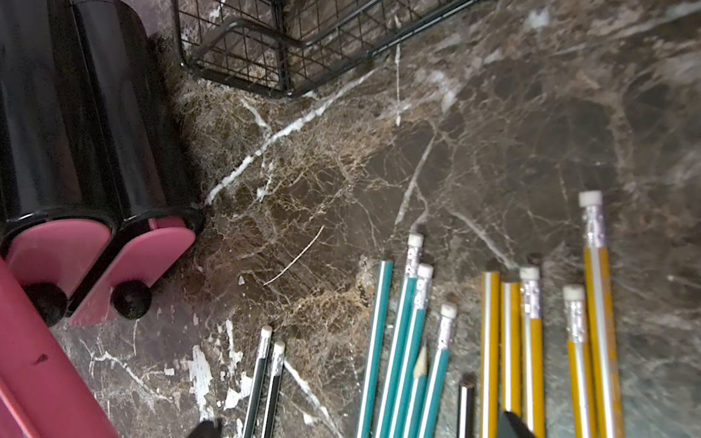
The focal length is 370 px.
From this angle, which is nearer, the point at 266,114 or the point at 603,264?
the point at 603,264

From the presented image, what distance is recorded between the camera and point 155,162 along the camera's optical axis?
267mm

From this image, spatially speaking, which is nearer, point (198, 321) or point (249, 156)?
point (249, 156)

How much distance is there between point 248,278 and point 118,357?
0.245 metres

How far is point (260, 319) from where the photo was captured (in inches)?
10.18

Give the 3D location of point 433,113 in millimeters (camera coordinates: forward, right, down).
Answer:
(184, 39, -47)

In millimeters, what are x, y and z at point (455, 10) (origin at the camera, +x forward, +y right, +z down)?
(173, 47, -87)

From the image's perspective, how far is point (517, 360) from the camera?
157mm

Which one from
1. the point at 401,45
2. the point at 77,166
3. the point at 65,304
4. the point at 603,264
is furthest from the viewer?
the point at 65,304

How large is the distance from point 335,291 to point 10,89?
229 millimetres

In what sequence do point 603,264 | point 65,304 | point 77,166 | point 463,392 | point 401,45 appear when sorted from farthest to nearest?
1. point 65,304
2. point 77,166
3. point 401,45
4. point 463,392
5. point 603,264

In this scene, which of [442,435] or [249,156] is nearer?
[442,435]

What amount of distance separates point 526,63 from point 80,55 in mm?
299

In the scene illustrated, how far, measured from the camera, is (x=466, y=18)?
0.572 ft

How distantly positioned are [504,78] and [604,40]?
0.116 feet

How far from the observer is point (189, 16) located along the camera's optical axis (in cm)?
30.8

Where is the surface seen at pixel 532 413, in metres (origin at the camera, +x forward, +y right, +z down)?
(0.153, 0.073, 0.074)

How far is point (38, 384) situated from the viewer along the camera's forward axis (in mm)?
170

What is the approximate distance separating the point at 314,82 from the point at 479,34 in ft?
0.300

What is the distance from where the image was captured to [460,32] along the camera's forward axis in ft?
0.577

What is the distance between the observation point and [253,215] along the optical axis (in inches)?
10.33

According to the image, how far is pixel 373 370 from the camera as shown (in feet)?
0.652

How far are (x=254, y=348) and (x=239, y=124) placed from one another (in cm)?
15.0
